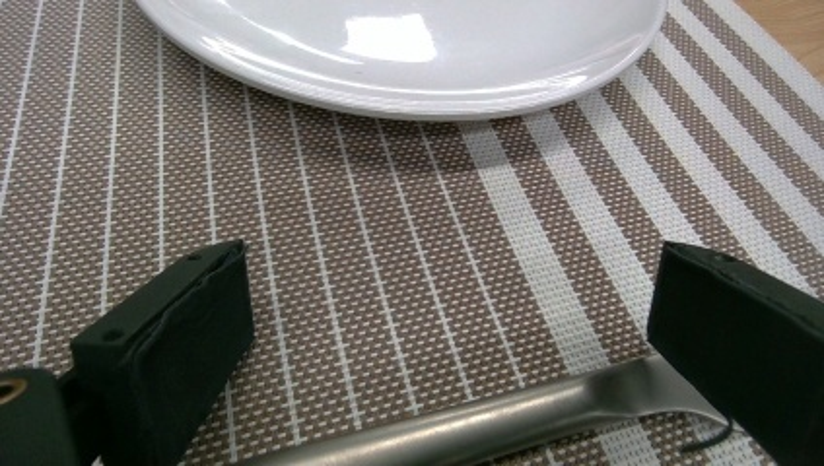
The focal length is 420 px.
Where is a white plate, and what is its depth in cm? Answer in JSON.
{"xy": [409, 49], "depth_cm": 14.9}
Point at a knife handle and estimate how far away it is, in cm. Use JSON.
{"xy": [467, 428], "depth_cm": 8.8}
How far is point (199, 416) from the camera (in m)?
0.07
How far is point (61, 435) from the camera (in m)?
0.04
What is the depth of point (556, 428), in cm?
9.0
